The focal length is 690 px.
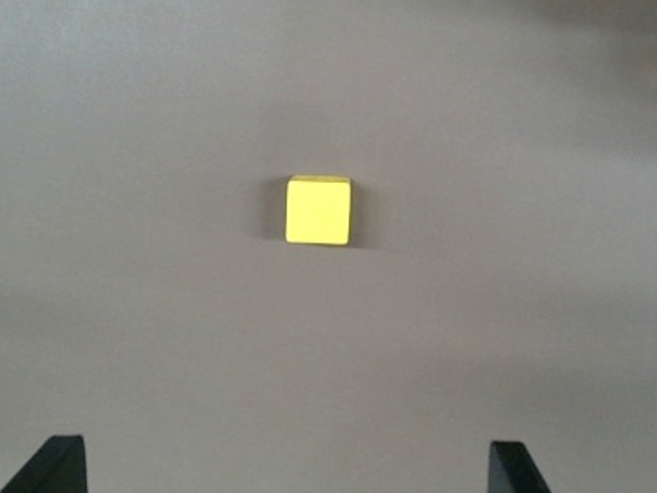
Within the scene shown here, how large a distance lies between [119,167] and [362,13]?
24.6 cm

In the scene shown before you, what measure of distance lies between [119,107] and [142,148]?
3.9 centimetres

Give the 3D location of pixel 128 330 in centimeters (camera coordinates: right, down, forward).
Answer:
(-18.0, 7.5, 62.3)

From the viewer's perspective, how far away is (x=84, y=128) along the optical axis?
58.6 centimetres

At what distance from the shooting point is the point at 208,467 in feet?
2.126

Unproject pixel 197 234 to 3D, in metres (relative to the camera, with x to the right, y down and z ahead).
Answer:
(-0.114, -0.011, 0.603)

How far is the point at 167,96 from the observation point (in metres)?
0.579

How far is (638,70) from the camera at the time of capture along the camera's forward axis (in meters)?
0.563

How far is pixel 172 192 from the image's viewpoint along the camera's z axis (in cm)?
59.6

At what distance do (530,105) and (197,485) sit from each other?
457mm

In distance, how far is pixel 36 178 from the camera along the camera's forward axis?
59.6cm

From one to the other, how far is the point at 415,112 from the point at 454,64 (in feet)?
0.168

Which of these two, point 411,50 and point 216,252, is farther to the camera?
point 216,252

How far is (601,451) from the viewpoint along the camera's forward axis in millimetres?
633

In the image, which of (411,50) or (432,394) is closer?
(411,50)

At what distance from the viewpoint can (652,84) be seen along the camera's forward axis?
56.5 centimetres

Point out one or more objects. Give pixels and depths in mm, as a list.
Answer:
- block (317, 210): 542 mm
